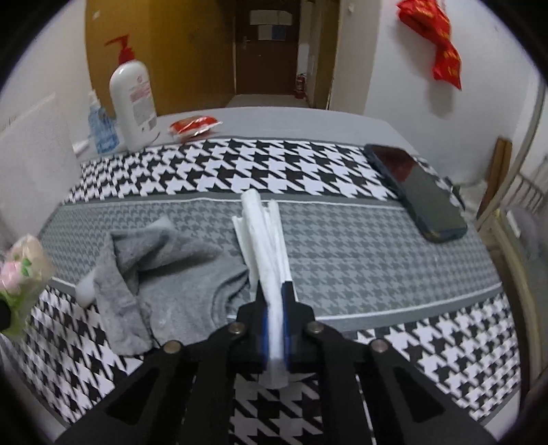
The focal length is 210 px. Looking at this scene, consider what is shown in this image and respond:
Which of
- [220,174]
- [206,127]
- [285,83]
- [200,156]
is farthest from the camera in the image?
[285,83]

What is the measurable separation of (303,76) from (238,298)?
12.131 feet

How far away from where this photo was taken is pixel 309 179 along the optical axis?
209 millimetres

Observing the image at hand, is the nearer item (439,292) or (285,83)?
(439,292)

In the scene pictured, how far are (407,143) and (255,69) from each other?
357.4cm

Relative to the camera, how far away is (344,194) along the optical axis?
0.196 meters

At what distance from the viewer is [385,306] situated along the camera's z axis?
124 millimetres

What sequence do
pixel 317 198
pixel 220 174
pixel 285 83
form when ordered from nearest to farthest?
pixel 317 198 < pixel 220 174 < pixel 285 83

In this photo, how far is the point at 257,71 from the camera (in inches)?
108.30

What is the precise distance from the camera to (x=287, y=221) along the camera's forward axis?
0.172 m

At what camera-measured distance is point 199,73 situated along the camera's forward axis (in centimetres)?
149.6

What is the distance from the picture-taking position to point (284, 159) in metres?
0.234

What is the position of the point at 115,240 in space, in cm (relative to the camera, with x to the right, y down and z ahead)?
(-9.3, 0.4, 9.7)

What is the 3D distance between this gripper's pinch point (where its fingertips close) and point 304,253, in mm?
38

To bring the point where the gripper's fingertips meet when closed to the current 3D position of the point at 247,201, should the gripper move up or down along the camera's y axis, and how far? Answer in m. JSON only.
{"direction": "up", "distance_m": 0.056}

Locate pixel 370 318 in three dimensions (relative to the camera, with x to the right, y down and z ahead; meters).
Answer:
(0.063, 0.056, 0.120)

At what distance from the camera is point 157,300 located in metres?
0.112

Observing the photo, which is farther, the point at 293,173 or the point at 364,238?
the point at 293,173

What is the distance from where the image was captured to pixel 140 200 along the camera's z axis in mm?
188

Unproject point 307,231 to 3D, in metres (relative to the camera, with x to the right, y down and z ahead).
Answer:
(0.026, -0.001, 0.166)

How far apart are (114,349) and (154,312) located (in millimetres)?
41

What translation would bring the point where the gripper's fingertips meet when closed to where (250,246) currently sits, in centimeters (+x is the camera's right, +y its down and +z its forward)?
(-1.7, -2.8, 1.0)

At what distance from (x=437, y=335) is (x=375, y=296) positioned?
63 mm

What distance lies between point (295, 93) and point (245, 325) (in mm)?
3744

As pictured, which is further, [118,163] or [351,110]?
[351,110]

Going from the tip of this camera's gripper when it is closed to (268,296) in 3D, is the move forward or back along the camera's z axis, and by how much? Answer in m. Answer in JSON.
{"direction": "back", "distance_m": 0.033}

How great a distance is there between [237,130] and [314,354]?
1.003ft
